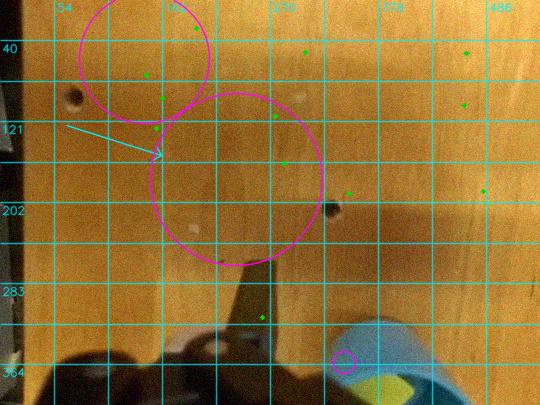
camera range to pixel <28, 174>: 31.8cm
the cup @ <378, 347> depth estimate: 24.9cm
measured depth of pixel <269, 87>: 30.3cm
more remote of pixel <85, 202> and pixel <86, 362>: pixel <85, 202>
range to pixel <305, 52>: 30.0cm
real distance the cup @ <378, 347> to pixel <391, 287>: 6.5cm
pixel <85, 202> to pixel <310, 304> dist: 12.0cm
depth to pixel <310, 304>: 31.5cm
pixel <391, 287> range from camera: 30.9cm
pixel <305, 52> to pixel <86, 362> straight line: 22.1cm
